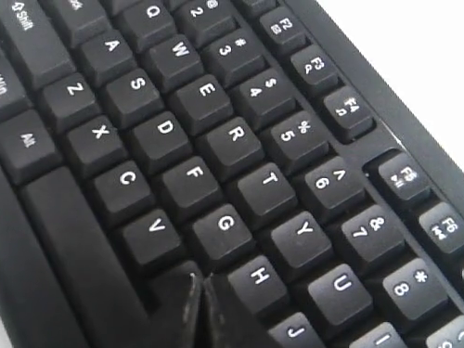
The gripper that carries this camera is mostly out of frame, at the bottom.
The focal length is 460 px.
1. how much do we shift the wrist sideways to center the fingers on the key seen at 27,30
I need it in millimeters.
60 mm to the left
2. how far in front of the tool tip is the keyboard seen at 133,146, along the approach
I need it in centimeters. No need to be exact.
5 cm
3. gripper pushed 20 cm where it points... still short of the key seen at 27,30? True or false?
false
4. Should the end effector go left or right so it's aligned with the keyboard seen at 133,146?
left
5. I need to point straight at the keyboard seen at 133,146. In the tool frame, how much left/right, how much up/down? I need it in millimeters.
21 mm to the left / 39 mm up
